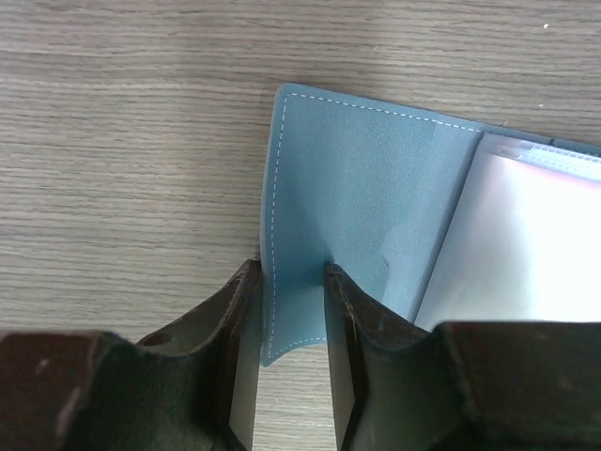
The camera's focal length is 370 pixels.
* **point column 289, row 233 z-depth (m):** 0.15
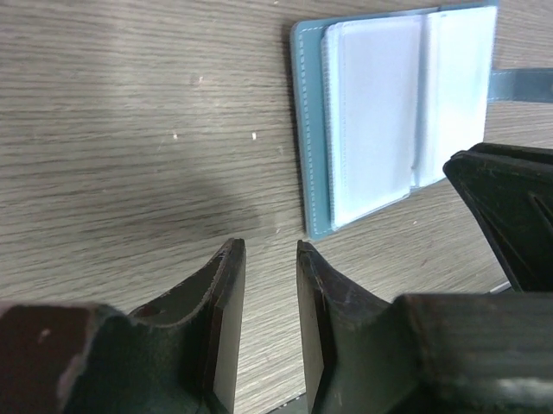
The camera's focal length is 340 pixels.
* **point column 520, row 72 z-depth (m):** 0.21
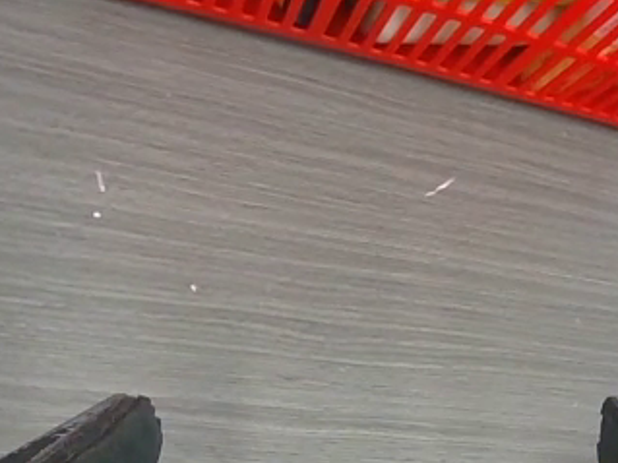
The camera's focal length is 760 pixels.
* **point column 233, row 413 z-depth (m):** 0.35
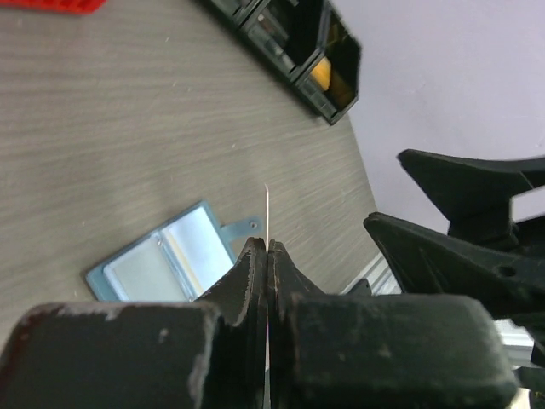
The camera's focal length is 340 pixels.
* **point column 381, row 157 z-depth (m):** 0.75
